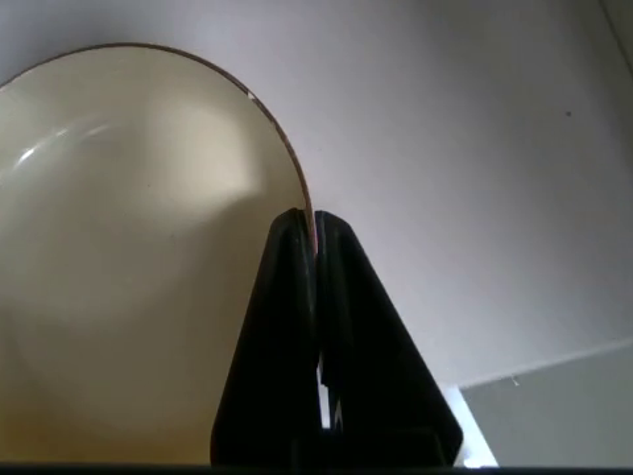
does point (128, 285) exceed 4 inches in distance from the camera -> Yes
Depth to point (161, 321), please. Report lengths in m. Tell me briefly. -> Seen from the camera, point (161, 321) lies at a depth of 0.149 meters.
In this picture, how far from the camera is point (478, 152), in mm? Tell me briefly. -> Seen from the camera, point (478, 152) lies at a depth of 153 millimeters.
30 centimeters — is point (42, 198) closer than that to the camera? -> Yes
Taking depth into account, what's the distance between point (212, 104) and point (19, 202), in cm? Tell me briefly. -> In the real scene, point (212, 104) and point (19, 202) are separated by 8.2 centimeters, point to point.
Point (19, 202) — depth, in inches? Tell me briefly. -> Relative to the camera, point (19, 202) sits at a depth of 5.9 inches.
